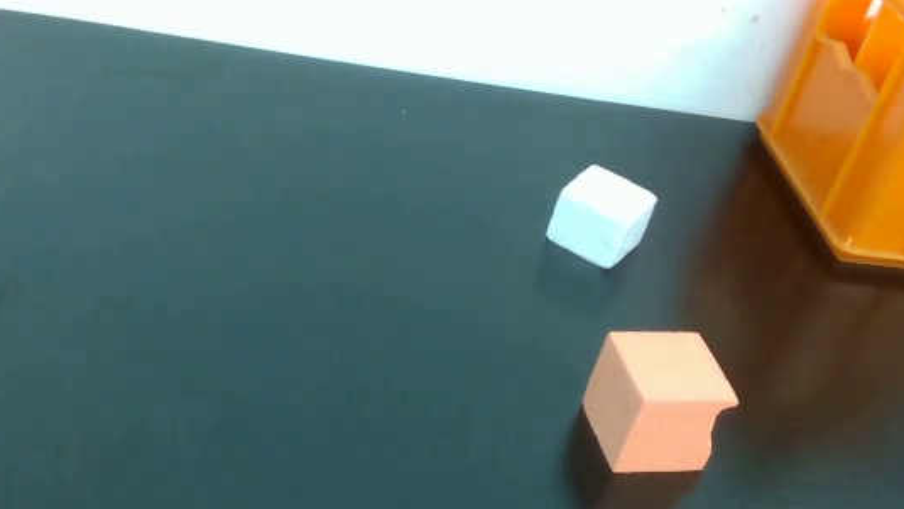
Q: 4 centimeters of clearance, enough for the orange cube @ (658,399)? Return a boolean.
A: false
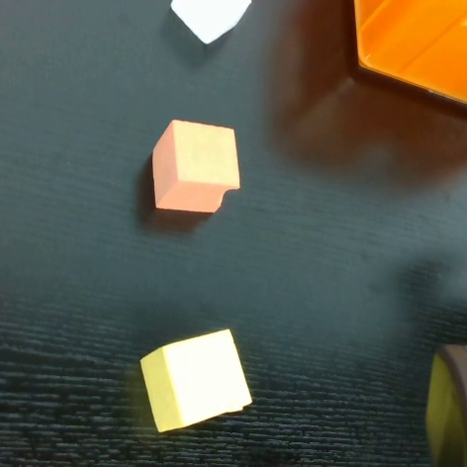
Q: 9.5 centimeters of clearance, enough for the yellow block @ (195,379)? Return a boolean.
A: true
